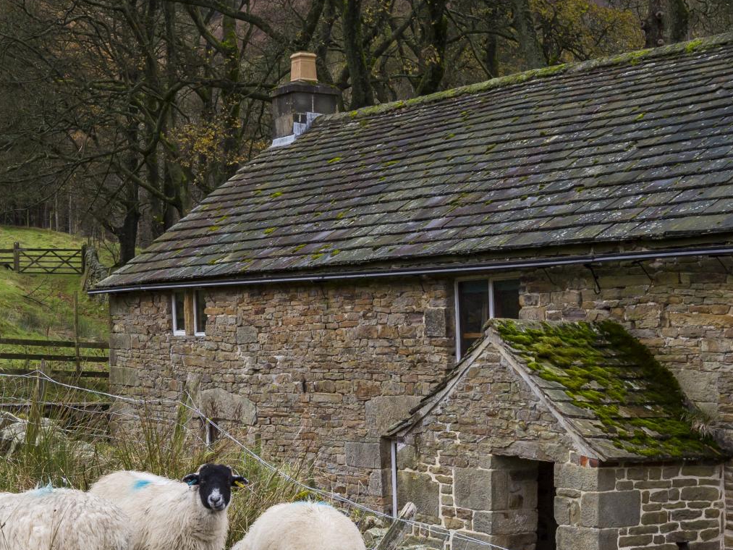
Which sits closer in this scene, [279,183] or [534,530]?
[534,530]

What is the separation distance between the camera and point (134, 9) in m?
30.0

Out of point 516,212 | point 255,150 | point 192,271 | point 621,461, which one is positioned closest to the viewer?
point 621,461

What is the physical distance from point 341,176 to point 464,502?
8288 mm

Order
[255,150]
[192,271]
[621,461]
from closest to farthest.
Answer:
[621,461]
[192,271]
[255,150]

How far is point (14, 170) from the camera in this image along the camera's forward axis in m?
31.2

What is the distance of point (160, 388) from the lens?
20.6m

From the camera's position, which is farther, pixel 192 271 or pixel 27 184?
pixel 27 184

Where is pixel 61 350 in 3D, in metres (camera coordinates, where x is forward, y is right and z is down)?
(27.14, -7.14, 1.76)

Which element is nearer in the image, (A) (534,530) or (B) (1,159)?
(A) (534,530)

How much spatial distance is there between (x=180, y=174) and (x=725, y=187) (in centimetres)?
2042

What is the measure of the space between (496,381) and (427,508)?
1909 mm

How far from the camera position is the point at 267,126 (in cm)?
3283

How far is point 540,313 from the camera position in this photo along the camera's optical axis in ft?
49.2

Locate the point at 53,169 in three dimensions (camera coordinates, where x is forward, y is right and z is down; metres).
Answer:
(31.28, -8.37, -2.80)

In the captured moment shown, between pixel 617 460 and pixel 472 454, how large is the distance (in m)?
1.91

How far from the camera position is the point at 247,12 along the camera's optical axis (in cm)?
3082

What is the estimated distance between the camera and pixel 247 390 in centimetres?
1869

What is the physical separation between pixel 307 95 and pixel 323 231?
22.5ft

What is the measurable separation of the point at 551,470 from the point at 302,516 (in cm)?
754

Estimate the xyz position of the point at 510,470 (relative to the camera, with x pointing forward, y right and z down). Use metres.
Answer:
(13.27, 1.60, 2.20)

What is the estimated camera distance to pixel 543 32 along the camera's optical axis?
99.3 feet

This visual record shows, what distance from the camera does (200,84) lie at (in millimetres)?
29963
